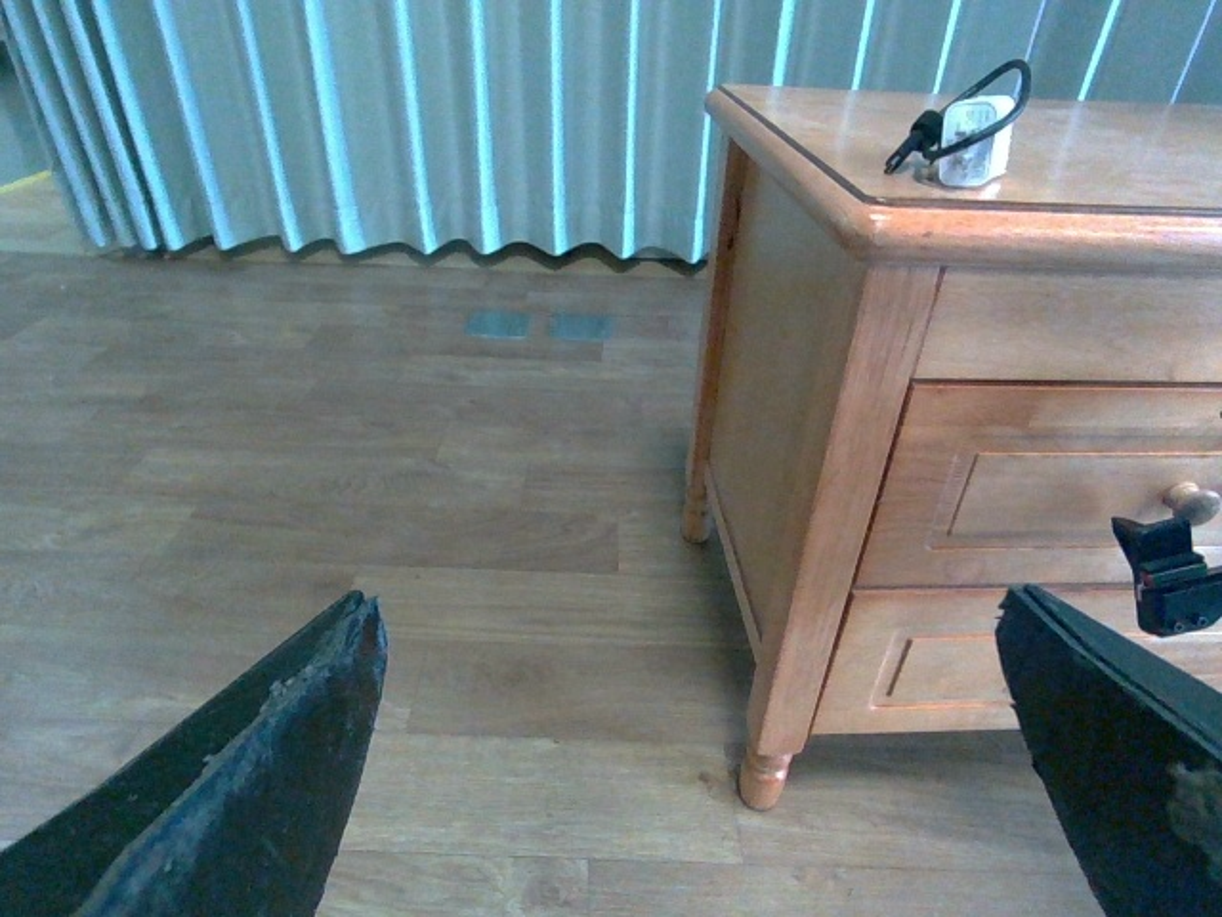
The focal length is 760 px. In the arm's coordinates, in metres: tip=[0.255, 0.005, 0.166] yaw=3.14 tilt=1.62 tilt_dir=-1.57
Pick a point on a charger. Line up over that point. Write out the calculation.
Charger: at (972, 140)
Spot straight below the gripper: below the picture
Error right in the picture: about 0.158 m
Error up in the picture: about 0.296 m
Picture right, in the arm's axes = (cos(yaw), sin(yaw)) = (cos(3.14), sin(3.14)) = (-1.000, 0.002)
Picture up, in the arm's axes = (-sin(yaw), cos(yaw)) = (-0.002, -1.000)
Move = error right * picture right + error up * picture up = 0.158 * (-1.000, 0.002) + 0.296 * (-0.002, -1.000) = (-0.159, -0.296) m
Target = tip + move = (0.255, 0.005) + (-0.159, -0.296) = (0.096, -0.291) m
Length of the move = sqrt((-0.159)^2 + (-0.296)^2) = 0.336 m
Lined up to begin with (within 0.02 m)? 0.336 >= 0.02, so no
